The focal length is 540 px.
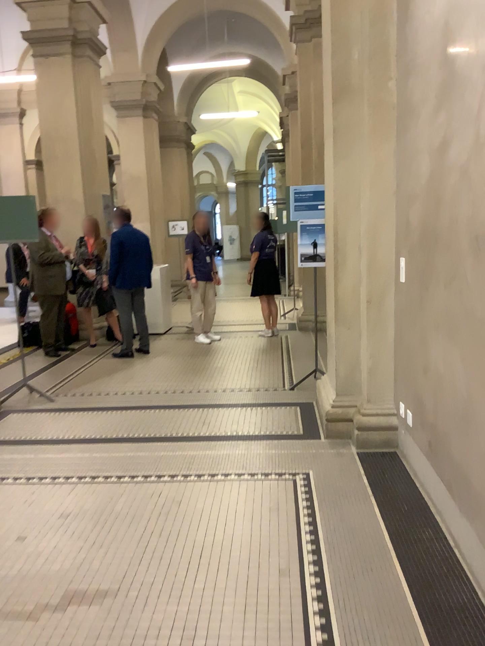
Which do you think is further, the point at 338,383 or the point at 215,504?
the point at 338,383

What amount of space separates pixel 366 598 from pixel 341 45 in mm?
3094

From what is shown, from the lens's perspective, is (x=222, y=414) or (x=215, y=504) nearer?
(x=215, y=504)

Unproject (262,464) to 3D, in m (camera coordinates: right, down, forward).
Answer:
(0.13, 0.92, 3.34)

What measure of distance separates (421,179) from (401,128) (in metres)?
0.49

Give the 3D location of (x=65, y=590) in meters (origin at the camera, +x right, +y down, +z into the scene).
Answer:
(-0.71, 1.11, 2.19)

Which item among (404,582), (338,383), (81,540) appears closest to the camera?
(404,582)

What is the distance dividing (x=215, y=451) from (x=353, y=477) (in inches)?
37.1

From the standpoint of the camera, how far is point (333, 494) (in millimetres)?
2906

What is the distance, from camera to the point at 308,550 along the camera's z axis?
239 centimetres

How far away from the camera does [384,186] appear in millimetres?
3244

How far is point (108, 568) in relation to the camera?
2328 mm

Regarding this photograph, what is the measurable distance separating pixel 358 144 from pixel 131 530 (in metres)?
2.56

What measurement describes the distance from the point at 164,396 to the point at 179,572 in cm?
247

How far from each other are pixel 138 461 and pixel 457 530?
6.30ft

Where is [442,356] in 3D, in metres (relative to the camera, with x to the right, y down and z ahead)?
(0.92, 0.18, 2.47)

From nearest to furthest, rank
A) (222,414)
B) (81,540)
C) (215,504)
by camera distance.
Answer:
(81,540) < (215,504) < (222,414)

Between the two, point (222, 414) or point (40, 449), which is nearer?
point (40, 449)

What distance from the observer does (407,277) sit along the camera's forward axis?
10.1 ft

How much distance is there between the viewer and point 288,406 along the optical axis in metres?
4.24

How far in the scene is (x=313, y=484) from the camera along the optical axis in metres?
3.03

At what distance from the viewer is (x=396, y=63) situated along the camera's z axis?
3006mm

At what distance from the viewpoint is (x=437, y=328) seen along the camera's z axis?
8.31ft
